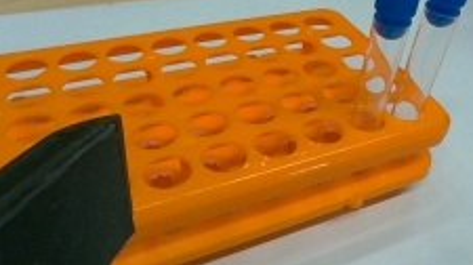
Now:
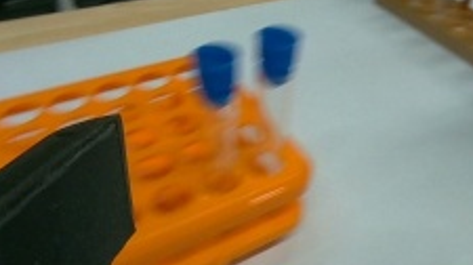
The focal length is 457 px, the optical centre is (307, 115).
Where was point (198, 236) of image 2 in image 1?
[343, 169]
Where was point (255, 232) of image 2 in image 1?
[387, 176]
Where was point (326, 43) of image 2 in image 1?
hidden
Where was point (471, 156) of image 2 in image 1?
out of view
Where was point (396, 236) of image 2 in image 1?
out of view
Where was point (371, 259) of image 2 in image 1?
out of view
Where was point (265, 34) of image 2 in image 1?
out of view
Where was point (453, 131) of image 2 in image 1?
out of view
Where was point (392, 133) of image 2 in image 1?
out of view
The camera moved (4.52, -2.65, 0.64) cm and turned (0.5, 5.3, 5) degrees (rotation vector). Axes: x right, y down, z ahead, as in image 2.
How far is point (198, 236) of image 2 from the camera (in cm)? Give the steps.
In image 1: (343, 169)
Lens distortion: small
Corrected for the turn = (343, 169) rotated by (-0.5, -5.3, -5) degrees = (305, 171)
Shift in x = 305 - 198 = 107 px
Pixels from centre = 305 - 307 = -2 px
Depth = (focal length * move right - pixels from centre * move ahead) / shift = (457 * 4.52 - (-2) * 0.64) / 107 = (2065.64 - (-1.28)) / 107 = 2066.92 / 107 = 19.3 cm
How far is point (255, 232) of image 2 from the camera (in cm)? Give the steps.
In image 1: (387, 176)
Lens distortion: small
Corrected for the turn = (387, 176) rotated by (-0.5, -5.3, -5) degrees = (349, 174)
Shift in x = 349 - 255 = 94 px
Pixels from centre = 349 - 307 = 42 px
Depth = (focal length * move right - pixels from centre * move ahead) / shift = (457 * 4.52 - 42 * 0.64) / 94 = (2065.64 - 26.88) / 94 = 2038.76 / 94 = 21.7 cm
